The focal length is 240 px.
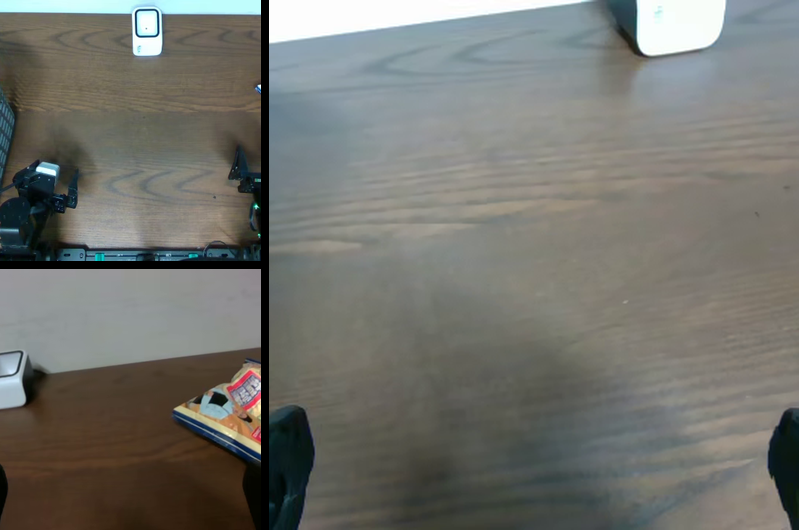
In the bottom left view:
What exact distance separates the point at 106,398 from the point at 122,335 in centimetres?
19.4

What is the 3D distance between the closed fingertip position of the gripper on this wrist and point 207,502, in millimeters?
211

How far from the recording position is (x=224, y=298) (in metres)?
0.569

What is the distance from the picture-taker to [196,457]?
12.83 inches

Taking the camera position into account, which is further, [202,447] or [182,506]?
[202,447]

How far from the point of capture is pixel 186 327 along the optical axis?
23.49 inches

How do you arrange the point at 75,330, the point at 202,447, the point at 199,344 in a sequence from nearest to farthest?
the point at 202,447
the point at 75,330
the point at 199,344

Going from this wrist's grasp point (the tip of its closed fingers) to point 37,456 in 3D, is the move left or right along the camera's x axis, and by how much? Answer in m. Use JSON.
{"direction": "left", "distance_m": 0.138}

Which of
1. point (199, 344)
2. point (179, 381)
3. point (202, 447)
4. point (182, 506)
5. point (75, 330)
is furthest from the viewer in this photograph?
point (199, 344)

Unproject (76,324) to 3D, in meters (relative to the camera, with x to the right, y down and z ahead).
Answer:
(-0.132, -0.183, 0.567)

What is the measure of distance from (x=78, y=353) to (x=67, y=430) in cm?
26.6

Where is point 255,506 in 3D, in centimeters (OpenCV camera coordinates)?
(4.7, 4.0, 9.0)

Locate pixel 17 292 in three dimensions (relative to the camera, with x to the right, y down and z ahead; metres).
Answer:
(-0.256, -0.243, 0.518)

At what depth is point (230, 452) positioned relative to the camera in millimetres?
327

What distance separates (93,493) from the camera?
0.952 feet

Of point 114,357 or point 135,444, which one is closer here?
point 135,444

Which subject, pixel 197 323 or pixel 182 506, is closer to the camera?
pixel 182 506

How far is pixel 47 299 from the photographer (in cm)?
53.1

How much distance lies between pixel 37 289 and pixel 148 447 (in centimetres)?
43.2

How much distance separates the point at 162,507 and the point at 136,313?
17.61 inches

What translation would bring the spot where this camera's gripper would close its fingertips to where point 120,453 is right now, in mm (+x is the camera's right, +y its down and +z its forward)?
(-10, 45, 251)

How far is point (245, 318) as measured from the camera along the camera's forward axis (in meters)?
0.597

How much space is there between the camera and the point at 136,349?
0.614m

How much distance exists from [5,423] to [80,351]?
10.24 inches

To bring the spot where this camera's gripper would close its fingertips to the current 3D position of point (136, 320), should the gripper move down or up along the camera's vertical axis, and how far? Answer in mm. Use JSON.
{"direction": "up", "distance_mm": 229}

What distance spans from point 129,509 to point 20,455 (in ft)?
0.648

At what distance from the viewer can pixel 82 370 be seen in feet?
2.043
